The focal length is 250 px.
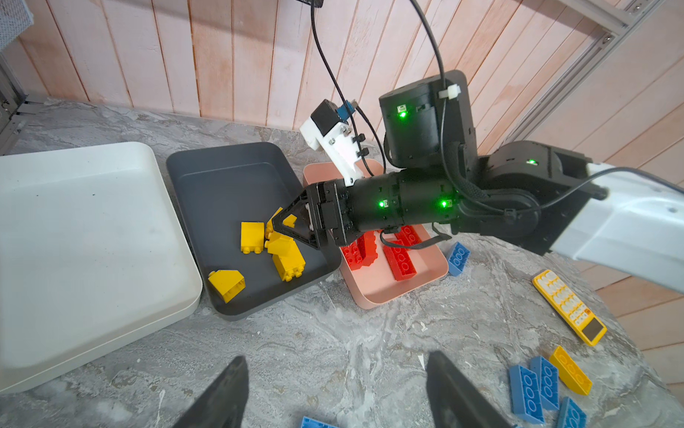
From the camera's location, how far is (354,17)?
49.7 centimetres

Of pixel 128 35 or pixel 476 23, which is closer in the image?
pixel 128 35

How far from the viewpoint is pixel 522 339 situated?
0.447 m

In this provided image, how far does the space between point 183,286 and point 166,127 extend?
1.022 feet

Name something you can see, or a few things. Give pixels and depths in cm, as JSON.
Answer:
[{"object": "white tray", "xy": [65, 245], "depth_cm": 30.2}]

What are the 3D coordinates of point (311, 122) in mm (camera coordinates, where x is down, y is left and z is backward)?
(-94, 35, -283)

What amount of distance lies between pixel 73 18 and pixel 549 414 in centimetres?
93.8

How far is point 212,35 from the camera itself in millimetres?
457

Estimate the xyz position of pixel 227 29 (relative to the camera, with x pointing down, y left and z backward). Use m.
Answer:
(-0.307, 0.206, -0.456)

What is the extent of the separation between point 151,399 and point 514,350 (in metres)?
0.530

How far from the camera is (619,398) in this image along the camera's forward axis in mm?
443

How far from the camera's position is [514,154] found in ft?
0.708

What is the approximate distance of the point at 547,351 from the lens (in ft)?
1.476

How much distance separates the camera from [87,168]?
0.358m

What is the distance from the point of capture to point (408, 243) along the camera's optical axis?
462mm

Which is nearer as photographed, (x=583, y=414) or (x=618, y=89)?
(x=583, y=414)

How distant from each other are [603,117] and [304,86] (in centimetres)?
75.4

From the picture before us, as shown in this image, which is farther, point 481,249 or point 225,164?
point 481,249
